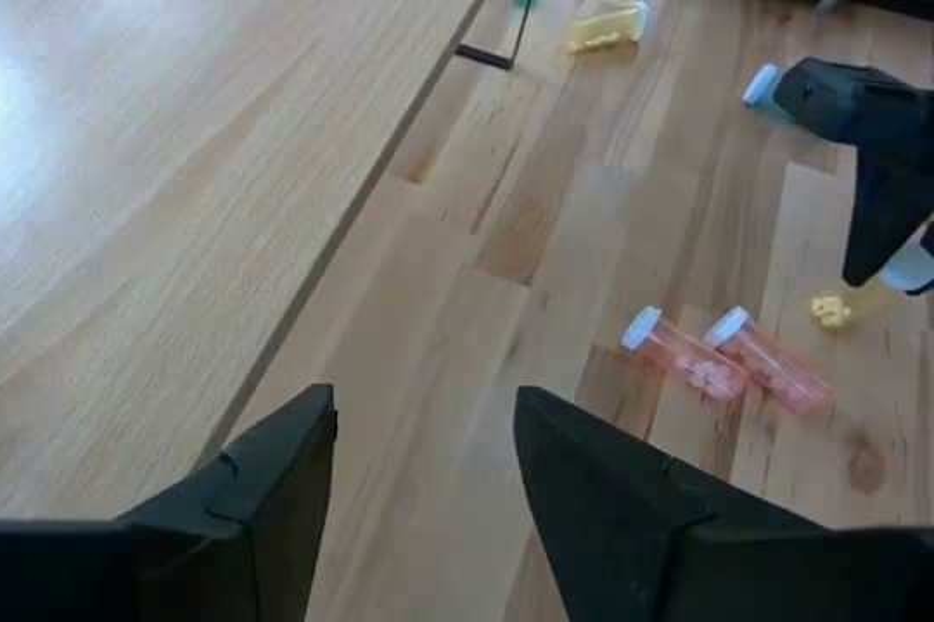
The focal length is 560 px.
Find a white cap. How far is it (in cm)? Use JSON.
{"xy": [647, 318], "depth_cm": 30.9}
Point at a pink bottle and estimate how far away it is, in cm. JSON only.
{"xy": [689, 361], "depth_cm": 31.8}
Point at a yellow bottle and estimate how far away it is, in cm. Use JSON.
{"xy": [609, 28], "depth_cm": 43.0}
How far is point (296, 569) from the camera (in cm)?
7.6
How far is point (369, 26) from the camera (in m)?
0.23
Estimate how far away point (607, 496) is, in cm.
7.3
